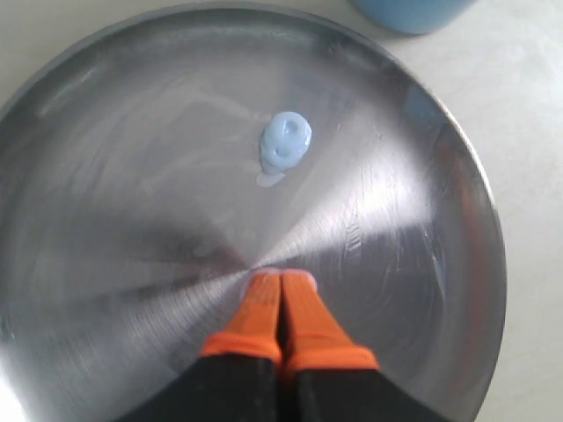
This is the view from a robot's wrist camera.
the depth at the plate seen at (396,238)?
Answer:
23.2 cm
More than 30 cm between the camera and point (62,291)? Return a boolean.
Answer:
False
Say the depth of point (417,181).
Answer:
23.6 cm
Quick one: depth of point (86,403)?
Answer:
19.4 cm
Say which is nearer to the lens: point (118,375) or point (325,404).
Answer:
Point (325,404)
What depth does the camera see point (186,288) at?
Answer:
20.8 cm
